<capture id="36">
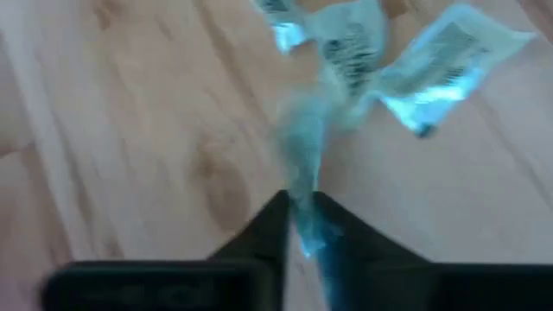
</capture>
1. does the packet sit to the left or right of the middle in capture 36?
right
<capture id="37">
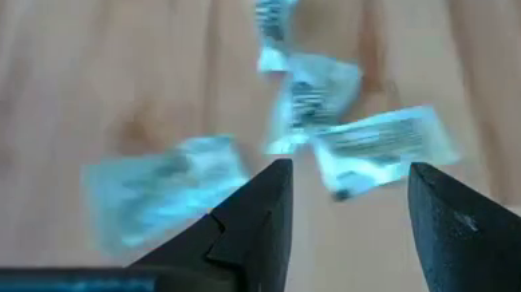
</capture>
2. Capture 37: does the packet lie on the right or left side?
right
